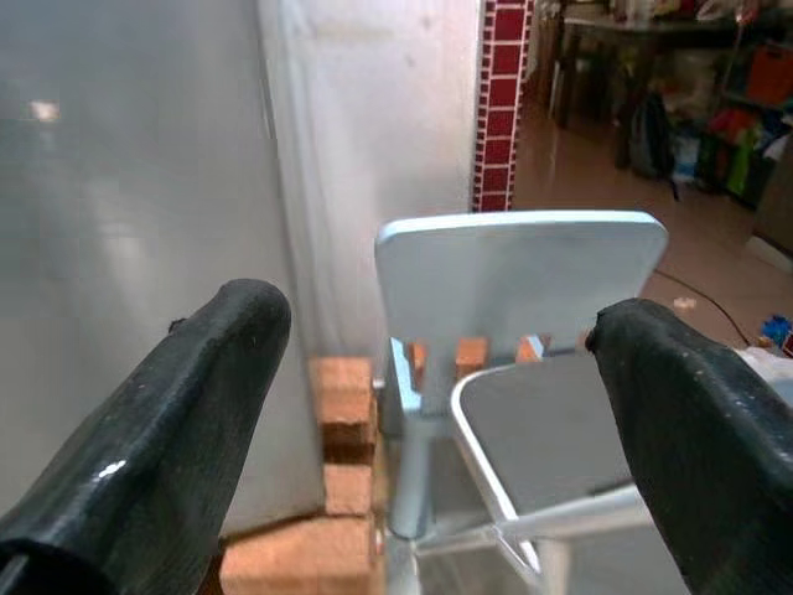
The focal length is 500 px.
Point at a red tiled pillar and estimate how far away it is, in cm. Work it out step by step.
Pixel: (497, 185)
Opposite edges: (478, 103), (519, 107)
Span in the image = √((519 − 478)² + (107 − 103)²) = 41 px
Real span ≈ 6.9 cm
Distance = focal length × real span ÷ span in the image = 500 × 6.9 ÷ 41 = 84.1 cm
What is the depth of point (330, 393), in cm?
96.7
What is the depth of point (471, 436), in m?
0.598
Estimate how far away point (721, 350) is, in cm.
7.4
